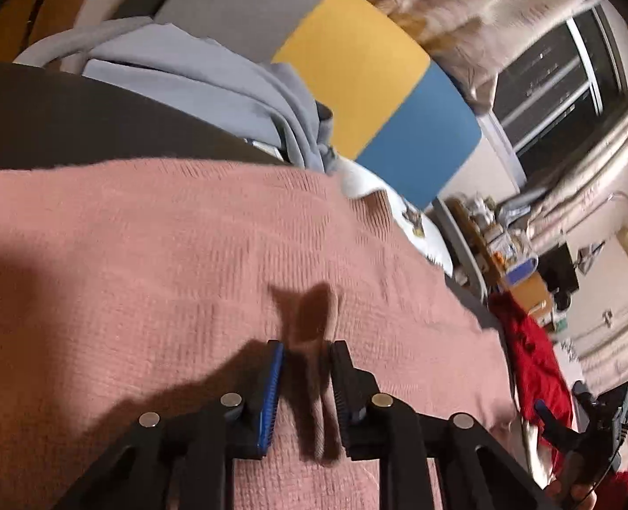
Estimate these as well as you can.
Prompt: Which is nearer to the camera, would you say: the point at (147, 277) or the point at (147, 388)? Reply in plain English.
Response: Of the point at (147, 277) and the point at (147, 388), the shallower in depth is the point at (147, 388).

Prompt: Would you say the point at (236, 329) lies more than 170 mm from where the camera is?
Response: No

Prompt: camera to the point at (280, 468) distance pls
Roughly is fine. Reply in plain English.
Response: In this image, the depth of the point at (280, 468) is roughly 84 mm.

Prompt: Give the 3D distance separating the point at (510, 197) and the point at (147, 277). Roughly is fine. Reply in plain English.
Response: Measured point to point, the point at (510, 197) and the point at (147, 277) are 1815 mm apart.

